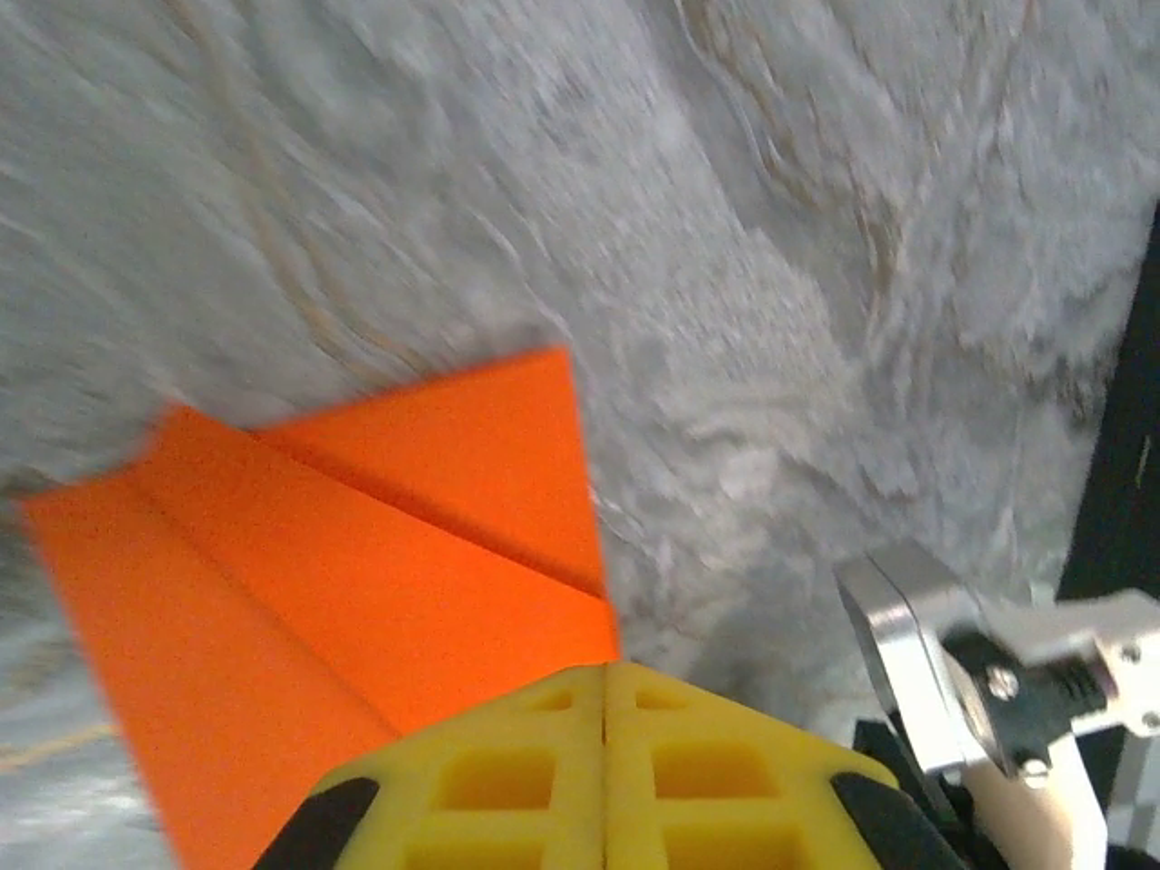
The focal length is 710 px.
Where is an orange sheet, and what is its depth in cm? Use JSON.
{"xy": [303, 589], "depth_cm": 13.2}
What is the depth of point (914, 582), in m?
0.156
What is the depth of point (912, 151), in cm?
22.9
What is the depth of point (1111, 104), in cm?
31.4
